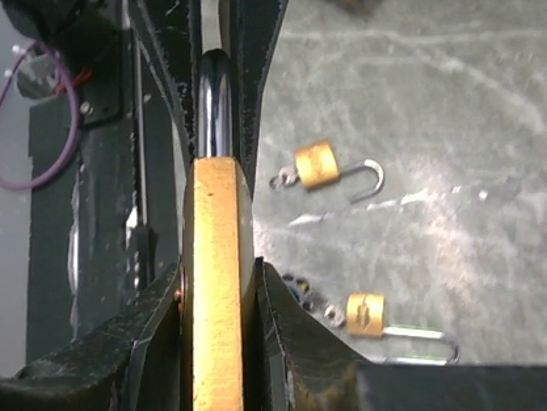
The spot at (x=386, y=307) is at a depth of 396 millimetres.
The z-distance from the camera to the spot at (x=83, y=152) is 519 millimetres.
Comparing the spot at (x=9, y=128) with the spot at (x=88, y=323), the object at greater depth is the spot at (x=9, y=128).
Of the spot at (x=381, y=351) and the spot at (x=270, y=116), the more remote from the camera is the spot at (x=270, y=116).
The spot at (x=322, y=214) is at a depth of 435 millimetres.
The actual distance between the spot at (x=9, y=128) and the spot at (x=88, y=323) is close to 257 millimetres.
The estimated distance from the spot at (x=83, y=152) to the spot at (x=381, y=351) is 346 millimetres.
